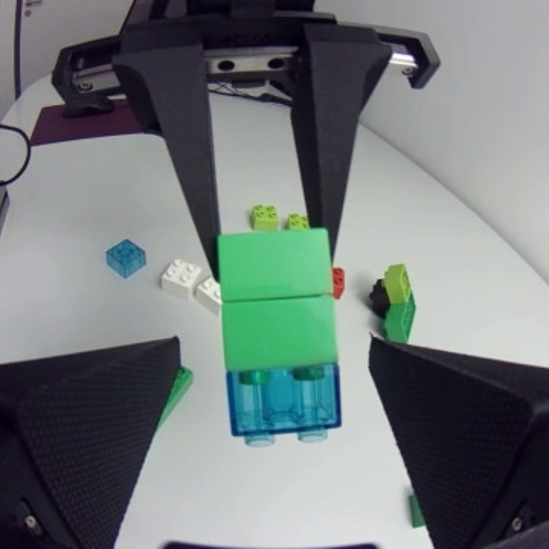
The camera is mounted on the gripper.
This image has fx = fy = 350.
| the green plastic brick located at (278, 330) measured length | 3.0cm |
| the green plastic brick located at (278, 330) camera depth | 9.2cm |
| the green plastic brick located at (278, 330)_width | 1.8cm |
